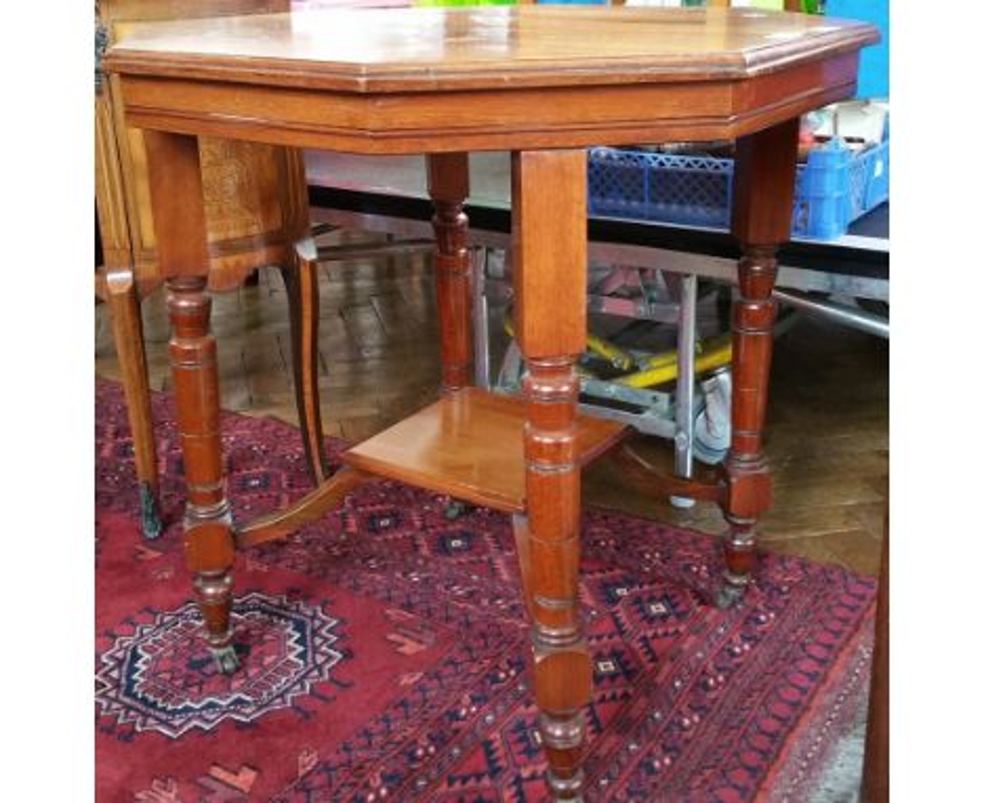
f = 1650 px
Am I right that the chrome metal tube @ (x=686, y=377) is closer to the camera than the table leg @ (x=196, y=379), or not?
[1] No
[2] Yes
[1] No
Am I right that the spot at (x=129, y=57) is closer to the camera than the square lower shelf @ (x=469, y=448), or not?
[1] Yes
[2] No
[1] Yes
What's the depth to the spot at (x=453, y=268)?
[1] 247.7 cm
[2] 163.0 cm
[1] 247.7 cm
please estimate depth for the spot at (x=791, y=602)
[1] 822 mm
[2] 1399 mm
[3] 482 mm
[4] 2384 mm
[4] 2384 mm
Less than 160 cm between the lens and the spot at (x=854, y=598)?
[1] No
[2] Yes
[1] No
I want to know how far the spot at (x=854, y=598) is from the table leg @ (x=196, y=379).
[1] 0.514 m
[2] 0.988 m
[2] 0.988 m
